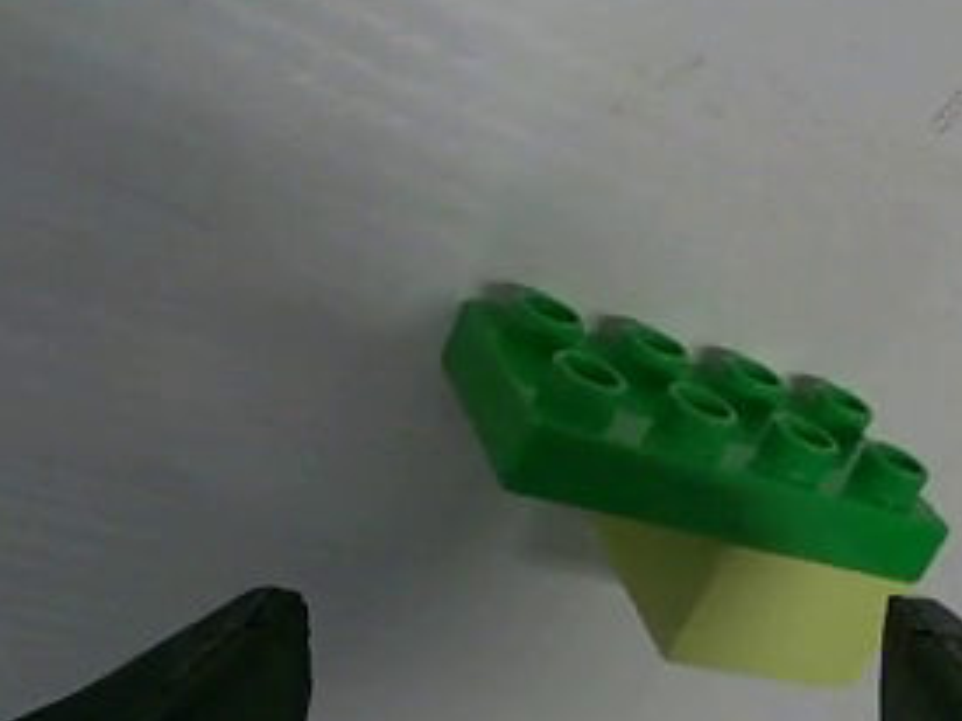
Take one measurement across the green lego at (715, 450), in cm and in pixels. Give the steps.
Real span ≈ 6.8 cm
Edge pixels: (447, 367), (941, 521)
Apparent span = √((941 - 447)² + (521 - 367)²) = 517 px
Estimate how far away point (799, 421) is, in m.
0.176
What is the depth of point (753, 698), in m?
0.234
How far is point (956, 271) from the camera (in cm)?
19.9
